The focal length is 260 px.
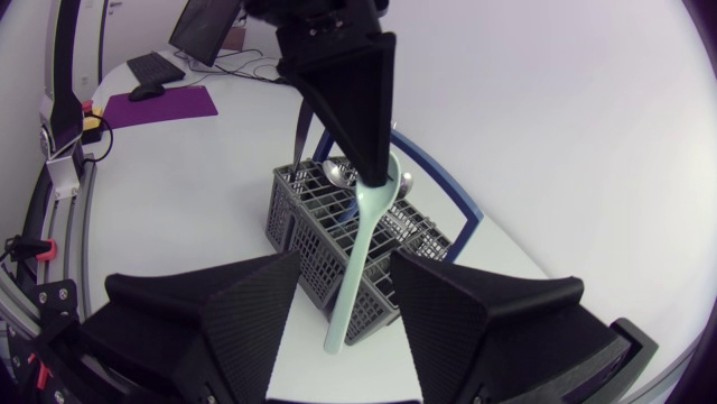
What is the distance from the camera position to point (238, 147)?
52.2 cm

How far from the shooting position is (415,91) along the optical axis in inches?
31.29

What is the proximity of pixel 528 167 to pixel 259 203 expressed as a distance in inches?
26.25

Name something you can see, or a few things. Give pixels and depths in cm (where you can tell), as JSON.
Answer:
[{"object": "pale green utensil", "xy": [359, 240]}, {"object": "cutlery basket", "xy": [312, 219], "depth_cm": 26.3}]

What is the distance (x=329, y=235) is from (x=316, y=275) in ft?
0.22

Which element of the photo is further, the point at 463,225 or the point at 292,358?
the point at 463,225

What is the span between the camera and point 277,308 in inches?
3.59

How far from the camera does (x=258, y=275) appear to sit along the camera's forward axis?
7.4 cm

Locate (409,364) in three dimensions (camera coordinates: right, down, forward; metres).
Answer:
(0.081, 0.232, 0.273)

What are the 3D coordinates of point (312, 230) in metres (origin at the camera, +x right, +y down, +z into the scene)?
(-0.039, 0.045, 0.270)

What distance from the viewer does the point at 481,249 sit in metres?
0.52

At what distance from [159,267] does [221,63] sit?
1063mm

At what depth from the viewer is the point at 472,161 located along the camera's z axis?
27.37 inches

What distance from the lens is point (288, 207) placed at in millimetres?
296

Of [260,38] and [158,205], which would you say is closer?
[158,205]

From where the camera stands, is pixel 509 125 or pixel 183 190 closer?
pixel 183 190

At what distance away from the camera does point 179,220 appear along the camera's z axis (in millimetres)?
326

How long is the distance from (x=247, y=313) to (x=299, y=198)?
217 millimetres
